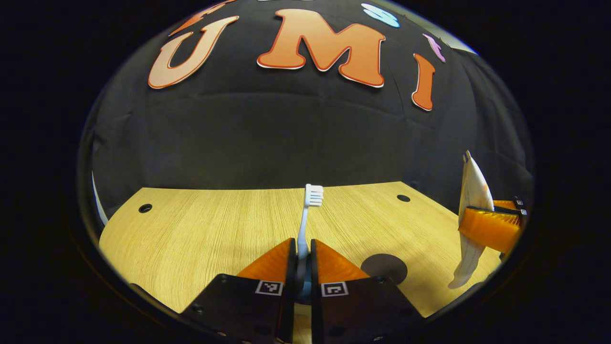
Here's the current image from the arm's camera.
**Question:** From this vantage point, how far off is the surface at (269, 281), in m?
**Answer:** 0.069 m or so.

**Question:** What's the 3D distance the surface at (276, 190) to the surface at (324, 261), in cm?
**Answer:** Approximately 39.0 cm.

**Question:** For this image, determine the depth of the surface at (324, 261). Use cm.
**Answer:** The camera is 9.8 cm from the surface at (324, 261).

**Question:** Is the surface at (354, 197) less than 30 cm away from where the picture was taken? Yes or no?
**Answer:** No

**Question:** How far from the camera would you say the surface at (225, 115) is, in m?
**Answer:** I'd estimate 0.322 m.

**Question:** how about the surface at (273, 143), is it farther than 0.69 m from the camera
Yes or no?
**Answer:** No

